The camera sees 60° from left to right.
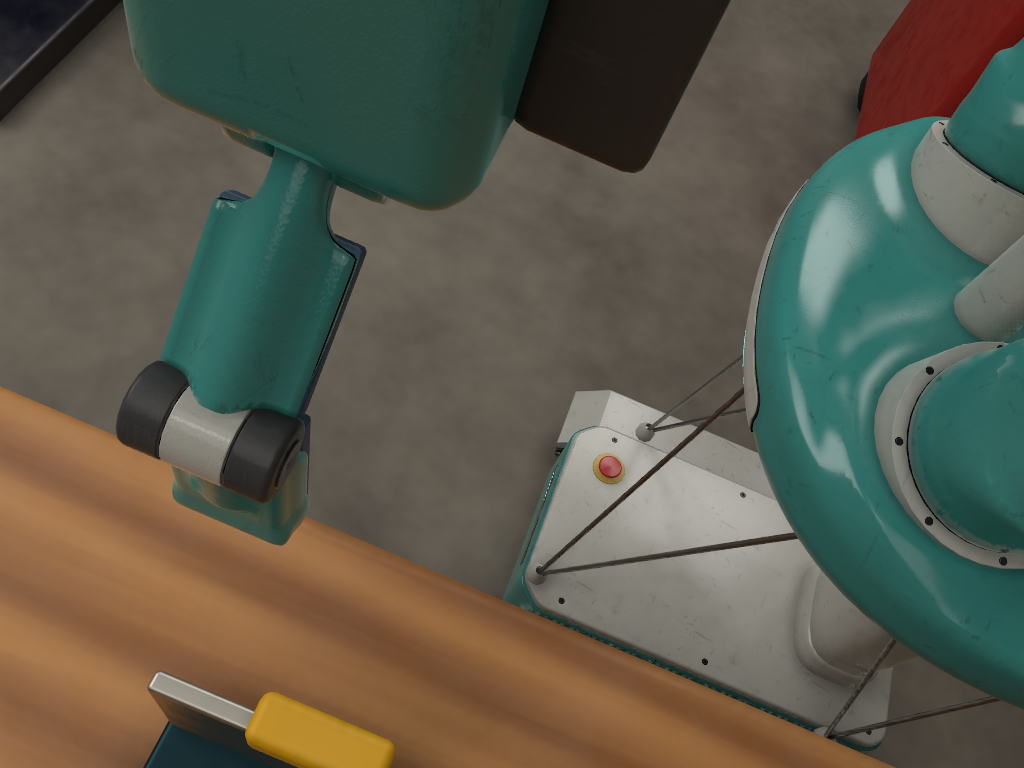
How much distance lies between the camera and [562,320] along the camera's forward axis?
165.8cm

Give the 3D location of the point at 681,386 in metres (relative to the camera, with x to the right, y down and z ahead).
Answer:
(0.312, 0.005, 1.643)

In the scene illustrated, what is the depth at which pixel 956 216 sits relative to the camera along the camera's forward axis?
73.5 cm

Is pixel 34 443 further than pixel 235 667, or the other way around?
pixel 34 443

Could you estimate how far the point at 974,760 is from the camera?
1415 millimetres

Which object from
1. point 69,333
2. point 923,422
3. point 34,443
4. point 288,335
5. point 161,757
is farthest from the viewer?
point 69,333

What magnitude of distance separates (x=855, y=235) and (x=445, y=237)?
105.8cm

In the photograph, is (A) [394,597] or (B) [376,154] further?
(A) [394,597]

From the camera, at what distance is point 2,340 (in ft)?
4.605

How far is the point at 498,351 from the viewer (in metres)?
1.594

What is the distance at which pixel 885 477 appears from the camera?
613 mm

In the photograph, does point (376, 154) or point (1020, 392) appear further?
point (1020, 392)

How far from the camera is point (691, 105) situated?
6.652ft

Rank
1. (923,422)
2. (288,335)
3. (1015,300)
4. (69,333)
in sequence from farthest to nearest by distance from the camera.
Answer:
(69,333), (1015,300), (923,422), (288,335)

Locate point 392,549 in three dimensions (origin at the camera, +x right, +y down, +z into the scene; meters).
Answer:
(-0.184, 0.255, 1.376)

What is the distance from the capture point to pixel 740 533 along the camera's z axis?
1.272 meters

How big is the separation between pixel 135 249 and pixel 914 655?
4.400ft

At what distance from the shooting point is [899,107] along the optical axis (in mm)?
1715

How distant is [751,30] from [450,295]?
116.0cm

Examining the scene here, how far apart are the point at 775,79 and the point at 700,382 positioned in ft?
3.006

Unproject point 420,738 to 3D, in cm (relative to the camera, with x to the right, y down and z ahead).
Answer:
(-4.5, 17.3, 43.5)

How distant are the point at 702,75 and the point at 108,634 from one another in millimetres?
1967

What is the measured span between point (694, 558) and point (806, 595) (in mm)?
157
